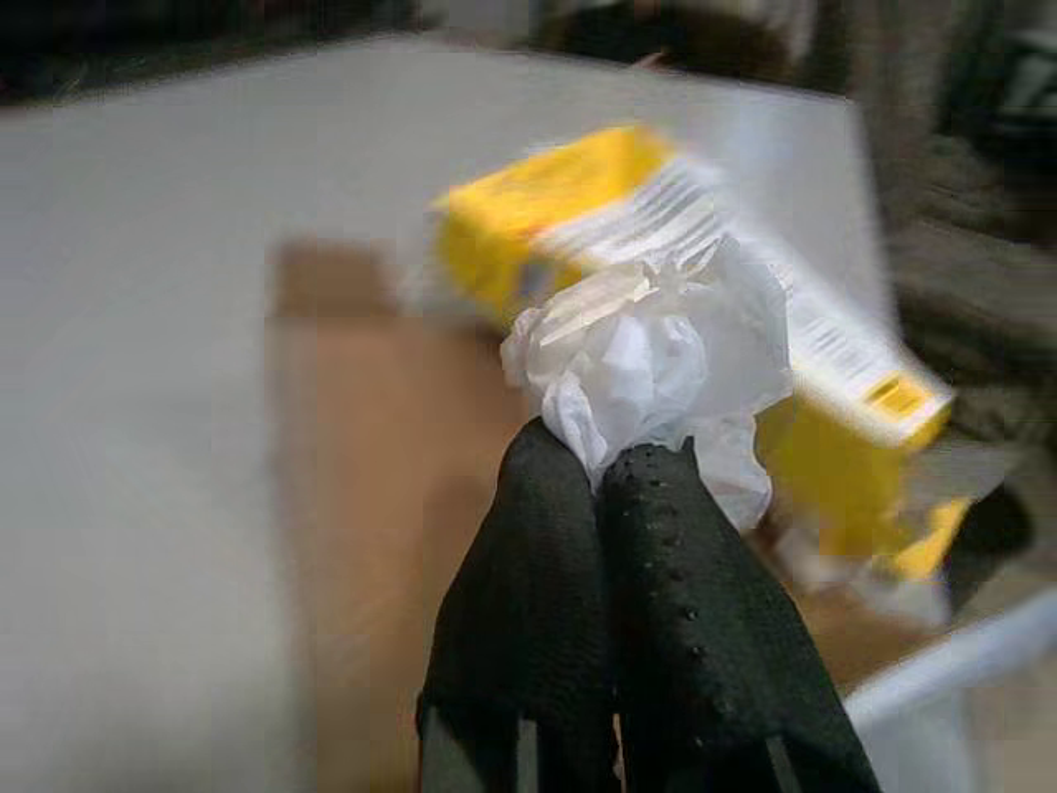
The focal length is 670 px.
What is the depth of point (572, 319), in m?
0.108
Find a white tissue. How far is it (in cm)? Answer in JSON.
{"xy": [663, 351], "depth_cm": 9.6}
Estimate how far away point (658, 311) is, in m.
0.102
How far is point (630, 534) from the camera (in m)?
0.070
